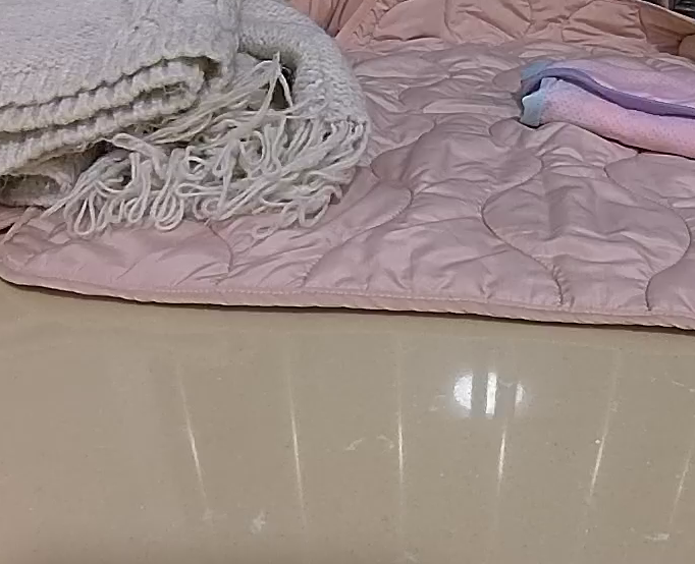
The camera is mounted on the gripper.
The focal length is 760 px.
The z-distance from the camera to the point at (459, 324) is 25 cm.
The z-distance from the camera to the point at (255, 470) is 20 cm.
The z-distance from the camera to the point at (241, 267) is 28 cm.
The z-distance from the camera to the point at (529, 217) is 31 cm.
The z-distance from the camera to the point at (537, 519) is 17 cm.
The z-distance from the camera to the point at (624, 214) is 31 cm.
